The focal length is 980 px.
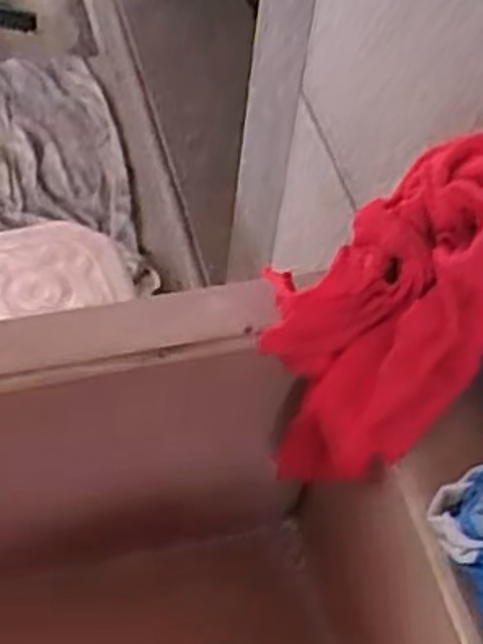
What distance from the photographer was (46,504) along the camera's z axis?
536mm

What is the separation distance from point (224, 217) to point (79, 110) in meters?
0.447

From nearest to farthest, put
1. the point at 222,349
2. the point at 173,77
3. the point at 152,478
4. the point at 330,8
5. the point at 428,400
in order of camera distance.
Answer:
the point at 428,400 < the point at 222,349 < the point at 152,478 < the point at 330,8 < the point at 173,77

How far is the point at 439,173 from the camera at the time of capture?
1.506 feet

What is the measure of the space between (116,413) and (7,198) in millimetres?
1041

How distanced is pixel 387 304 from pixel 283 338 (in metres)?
0.051

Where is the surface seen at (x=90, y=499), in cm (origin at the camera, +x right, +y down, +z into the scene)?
(-8.5, 10.1, 54.7)

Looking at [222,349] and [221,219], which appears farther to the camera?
[221,219]

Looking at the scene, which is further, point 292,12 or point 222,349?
point 292,12

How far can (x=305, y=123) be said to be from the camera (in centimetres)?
78.1

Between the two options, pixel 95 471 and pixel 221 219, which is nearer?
pixel 95 471

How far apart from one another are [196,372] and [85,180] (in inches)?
42.54

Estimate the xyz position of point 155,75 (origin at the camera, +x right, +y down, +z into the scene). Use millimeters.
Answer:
(-140, -399, 1613)

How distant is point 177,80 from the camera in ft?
5.152

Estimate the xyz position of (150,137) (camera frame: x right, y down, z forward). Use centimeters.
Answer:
(-14.7, -29.7, 160.1)

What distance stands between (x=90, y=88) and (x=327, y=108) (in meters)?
1.029

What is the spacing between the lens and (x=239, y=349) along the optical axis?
486mm

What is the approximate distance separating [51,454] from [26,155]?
1.086 meters

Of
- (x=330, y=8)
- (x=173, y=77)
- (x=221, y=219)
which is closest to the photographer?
(x=330, y=8)

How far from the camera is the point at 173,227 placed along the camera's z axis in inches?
56.72

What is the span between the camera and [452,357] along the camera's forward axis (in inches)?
17.24

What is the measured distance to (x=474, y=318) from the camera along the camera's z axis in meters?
0.446

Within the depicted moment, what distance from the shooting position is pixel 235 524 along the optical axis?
2.045 feet
